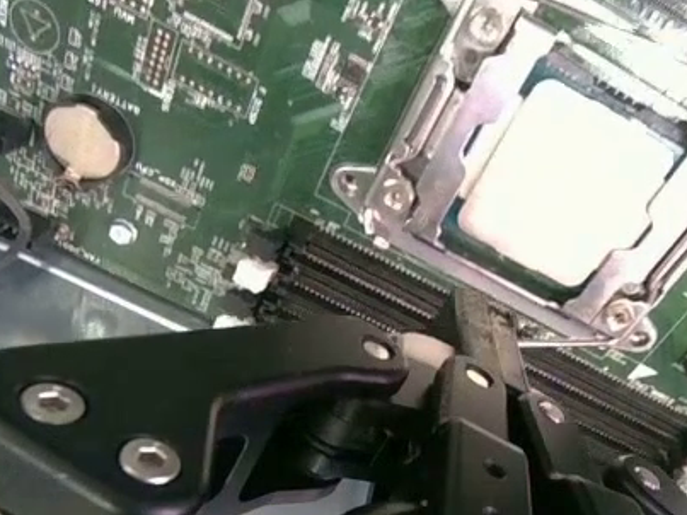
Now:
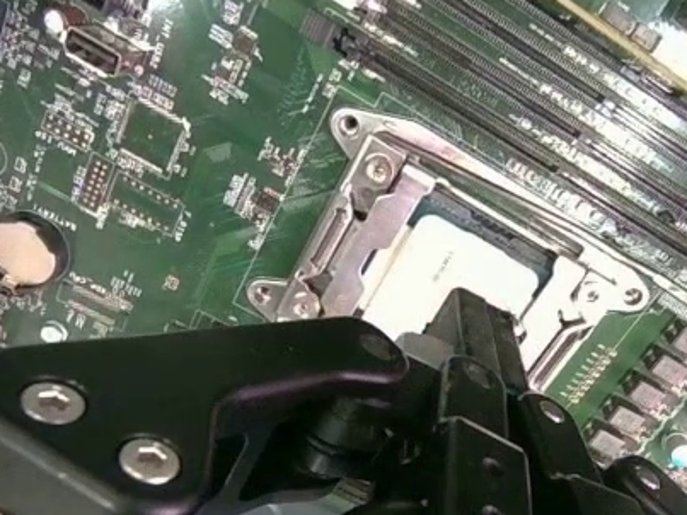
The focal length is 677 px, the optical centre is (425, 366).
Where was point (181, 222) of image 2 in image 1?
[255, 100]
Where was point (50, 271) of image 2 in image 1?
[114, 163]
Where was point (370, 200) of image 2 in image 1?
[475, 64]
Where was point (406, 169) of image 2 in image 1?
[519, 24]
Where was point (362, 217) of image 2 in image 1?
[464, 86]
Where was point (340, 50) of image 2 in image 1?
out of view
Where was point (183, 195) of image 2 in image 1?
[256, 67]
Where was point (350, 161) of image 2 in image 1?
[451, 17]
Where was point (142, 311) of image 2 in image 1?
[215, 206]
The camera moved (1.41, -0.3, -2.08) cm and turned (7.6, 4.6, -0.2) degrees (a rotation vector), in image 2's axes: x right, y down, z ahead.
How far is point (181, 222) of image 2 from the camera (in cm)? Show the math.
Same point in image 1: (255, 100)
Lens distortion: small
Corrected for the turn = (255, 100) rotated by (-7.6, -4.6, 0.2) degrees = (205, 194)
Disparity in y = 194 - 222 = -28 px
Pixels from centre = 194 - 366 = -172 px
Depth = (focal length × move down - pixels from centre × move ahead) / disparity = (677 × (-0.3) - (-172) × (-2.08)) / (-28) = (-203.1 - 357.76) / (-28) = -560.86 / (-28) = 20.0 cm
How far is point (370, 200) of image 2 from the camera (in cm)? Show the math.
Same point in image 1: (475, 64)
Lens distortion: small
Corrected for the turn = (475, 64) rotated by (-7.6, -4.6, 0.2) degrees = (420, 167)
Disparity in x = 420 - 370 = 50 px
Pixels from centre = 420 - 425 = -5 px
Depth = (focal length × move right - pixels from centre × move ahead) / disparity = (677 × 1.41 - (-5) × (-2.08)) / 50 = (954.57 - 10.4) / 50 = 944.17 / 50 = 18.9 cm
